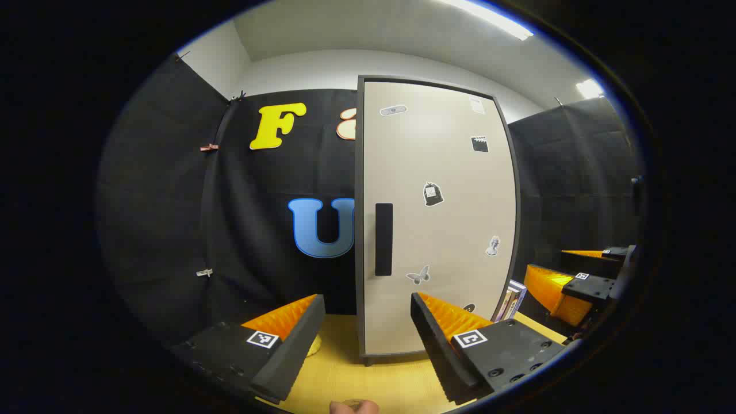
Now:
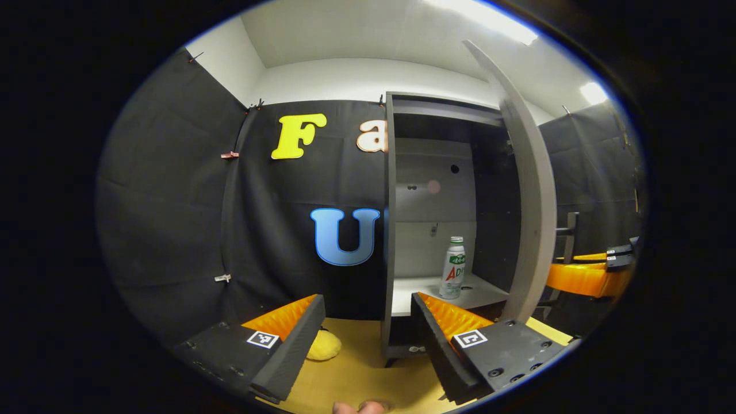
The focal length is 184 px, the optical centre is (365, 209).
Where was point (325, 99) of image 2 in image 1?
[307, 88]
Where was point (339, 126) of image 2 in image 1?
[319, 115]
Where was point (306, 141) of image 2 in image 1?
[284, 131]
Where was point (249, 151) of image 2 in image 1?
[229, 143]
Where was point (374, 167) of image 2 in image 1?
[353, 156]
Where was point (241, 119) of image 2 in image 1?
[221, 112]
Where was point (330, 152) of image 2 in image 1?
[310, 141]
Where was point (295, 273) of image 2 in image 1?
[274, 266]
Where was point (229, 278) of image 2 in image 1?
[210, 273]
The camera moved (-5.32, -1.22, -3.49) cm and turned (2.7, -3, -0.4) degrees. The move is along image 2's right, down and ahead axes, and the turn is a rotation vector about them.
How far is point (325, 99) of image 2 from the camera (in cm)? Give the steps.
In image 1: (307, 88)
Lens distortion: too large to triangulate
Depth ~ 91.8 cm
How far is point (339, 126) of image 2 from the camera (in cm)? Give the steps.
In image 1: (319, 115)
Lens distortion: too large to triangulate
Depth ~ 89.0 cm
